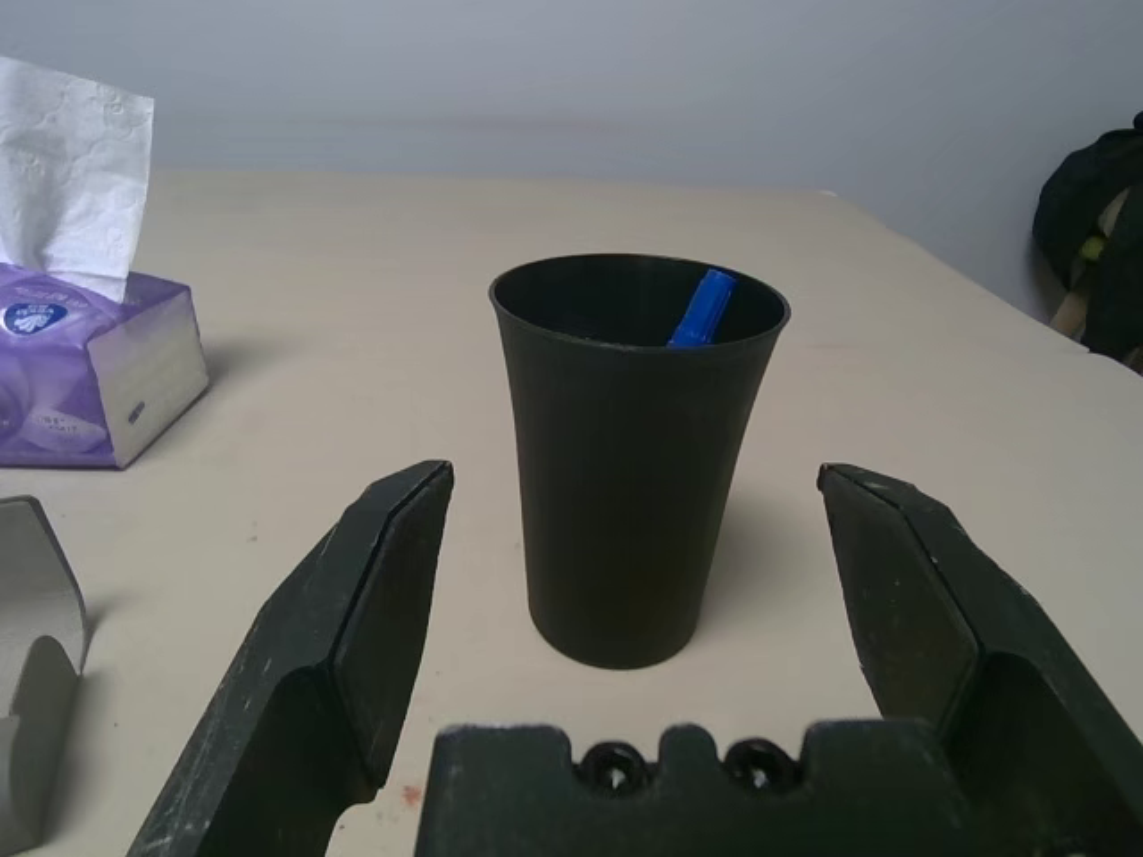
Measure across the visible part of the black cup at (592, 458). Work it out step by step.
Actual size ≈ 12.8 cm
Endpoints: (541, 632), (653, 258)
Apparent size = √((653 - 541)² + (632 - 258)²) = 390 px
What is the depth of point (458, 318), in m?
0.501
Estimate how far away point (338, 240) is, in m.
0.686
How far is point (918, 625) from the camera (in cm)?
9.0
